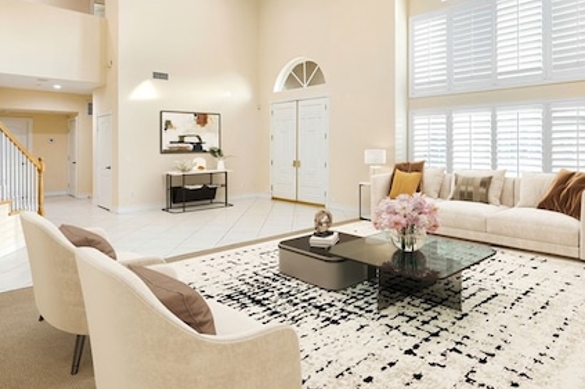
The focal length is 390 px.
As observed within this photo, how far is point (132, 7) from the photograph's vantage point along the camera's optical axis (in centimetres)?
708

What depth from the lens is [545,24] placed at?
16.9ft

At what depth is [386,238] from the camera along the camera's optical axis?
3.82 m

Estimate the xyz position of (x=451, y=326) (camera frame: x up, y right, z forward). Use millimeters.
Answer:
(-892, 1098, 2823)

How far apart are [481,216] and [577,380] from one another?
2.89 meters

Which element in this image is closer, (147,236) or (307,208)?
(147,236)

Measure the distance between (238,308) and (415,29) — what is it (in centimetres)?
570

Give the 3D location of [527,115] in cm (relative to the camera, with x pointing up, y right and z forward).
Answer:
(112, 330, 544)

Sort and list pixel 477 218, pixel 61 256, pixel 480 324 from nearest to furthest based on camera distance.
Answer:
pixel 61 256
pixel 480 324
pixel 477 218

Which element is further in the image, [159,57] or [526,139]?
[159,57]

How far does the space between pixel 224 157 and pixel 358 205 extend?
330 cm

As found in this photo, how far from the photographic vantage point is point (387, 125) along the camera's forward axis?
22.2 feet

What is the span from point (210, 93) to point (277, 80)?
60.8 inches

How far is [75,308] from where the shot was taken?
222 centimetres

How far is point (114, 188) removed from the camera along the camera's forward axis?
292 inches

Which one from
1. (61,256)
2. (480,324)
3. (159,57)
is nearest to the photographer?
(61,256)

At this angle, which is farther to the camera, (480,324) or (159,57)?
(159,57)

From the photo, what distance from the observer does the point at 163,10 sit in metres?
7.54

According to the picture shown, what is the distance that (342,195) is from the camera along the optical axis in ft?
25.2

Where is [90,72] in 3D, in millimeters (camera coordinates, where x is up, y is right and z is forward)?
(2371, -3910, 7341)

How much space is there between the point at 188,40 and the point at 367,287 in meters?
6.69

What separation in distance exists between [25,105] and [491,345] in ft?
32.5

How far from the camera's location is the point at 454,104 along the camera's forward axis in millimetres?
6163
